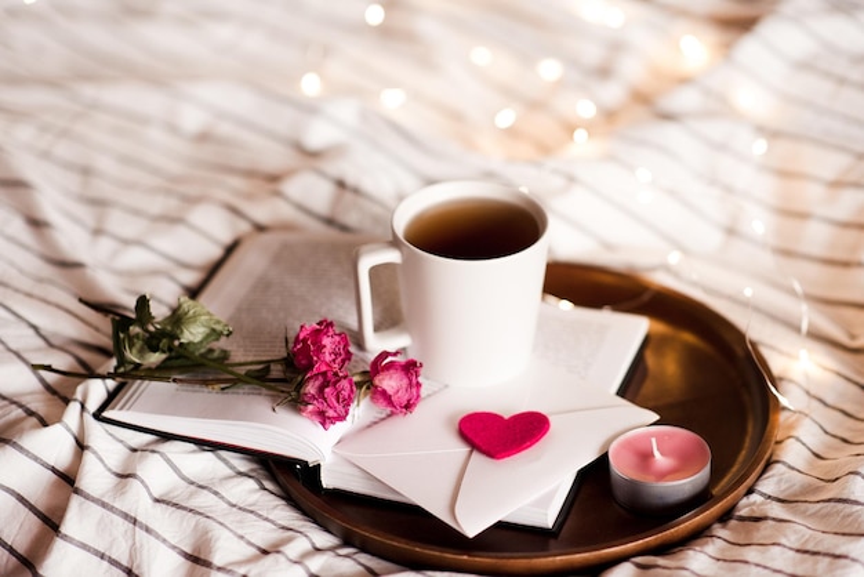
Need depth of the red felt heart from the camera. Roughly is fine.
70 centimetres

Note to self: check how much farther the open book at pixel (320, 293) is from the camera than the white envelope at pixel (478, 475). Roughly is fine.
12 centimetres

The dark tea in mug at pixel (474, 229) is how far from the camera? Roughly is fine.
75 centimetres

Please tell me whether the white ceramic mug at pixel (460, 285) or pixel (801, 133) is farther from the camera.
pixel (801, 133)

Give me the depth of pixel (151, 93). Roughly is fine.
101 centimetres

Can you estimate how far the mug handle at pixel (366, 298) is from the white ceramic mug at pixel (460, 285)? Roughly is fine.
5 centimetres

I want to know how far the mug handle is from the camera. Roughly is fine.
73 centimetres

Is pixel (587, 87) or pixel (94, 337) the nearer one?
pixel (94, 337)

